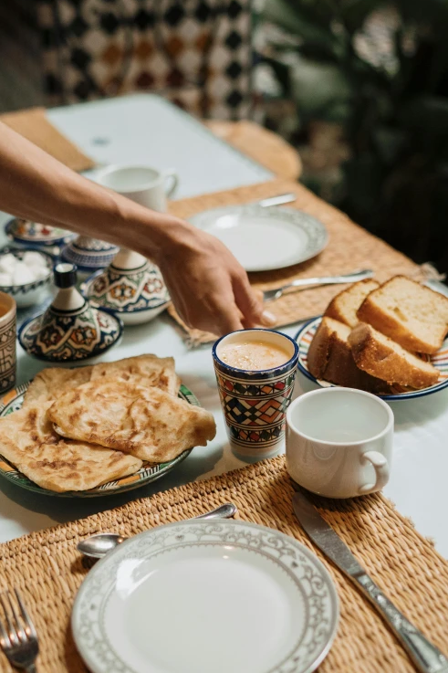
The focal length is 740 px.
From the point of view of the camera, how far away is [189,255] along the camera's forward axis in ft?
3.87

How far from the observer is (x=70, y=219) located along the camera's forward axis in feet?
3.78

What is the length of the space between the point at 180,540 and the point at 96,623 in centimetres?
13

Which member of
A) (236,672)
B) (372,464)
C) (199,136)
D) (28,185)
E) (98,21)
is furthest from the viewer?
(98,21)

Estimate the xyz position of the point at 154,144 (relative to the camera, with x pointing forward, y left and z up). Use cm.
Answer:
(219, 21, 57)

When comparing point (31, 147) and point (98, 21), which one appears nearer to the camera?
point (31, 147)

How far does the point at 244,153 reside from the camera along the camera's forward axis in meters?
2.10

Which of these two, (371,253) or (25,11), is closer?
(371,253)

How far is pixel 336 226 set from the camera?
169 centimetres

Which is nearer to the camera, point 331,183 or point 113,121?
point 113,121

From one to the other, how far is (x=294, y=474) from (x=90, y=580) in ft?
0.90

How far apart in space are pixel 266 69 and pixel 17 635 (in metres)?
4.52

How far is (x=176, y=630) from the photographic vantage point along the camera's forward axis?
0.72 meters

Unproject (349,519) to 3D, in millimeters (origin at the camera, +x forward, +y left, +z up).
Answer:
(877, -148, -216)

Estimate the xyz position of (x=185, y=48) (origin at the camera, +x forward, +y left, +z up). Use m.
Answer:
(3.75, 0.20, 1.46)

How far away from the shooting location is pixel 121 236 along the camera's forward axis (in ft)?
3.92

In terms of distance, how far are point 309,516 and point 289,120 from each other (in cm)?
401

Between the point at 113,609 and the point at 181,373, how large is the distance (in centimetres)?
52

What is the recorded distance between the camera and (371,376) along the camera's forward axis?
3.62ft

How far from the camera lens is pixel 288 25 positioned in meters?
3.39

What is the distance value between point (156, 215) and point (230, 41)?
2950 millimetres

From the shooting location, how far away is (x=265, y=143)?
9.06 ft

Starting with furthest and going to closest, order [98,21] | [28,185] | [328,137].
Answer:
[328,137], [98,21], [28,185]
